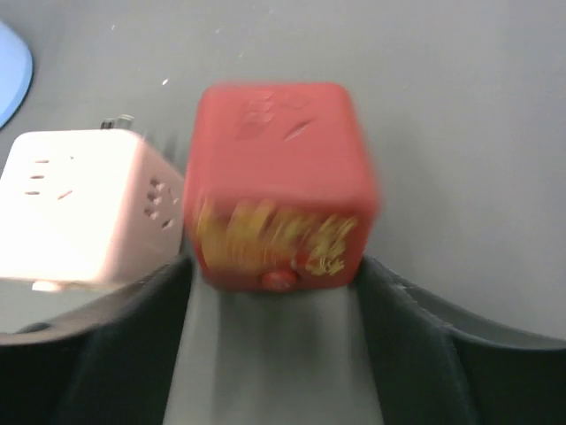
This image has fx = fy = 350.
Which object has the greater depth, the surface at 392,106 or the surface at 552,325? surface at 392,106
Which is nearest the camera out of the surface at 464,243 and the surface at 4,294? surface at 464,243
Please determine whether the surface at 93,228 is closer to the camera than the surface at 370,133. Yes.
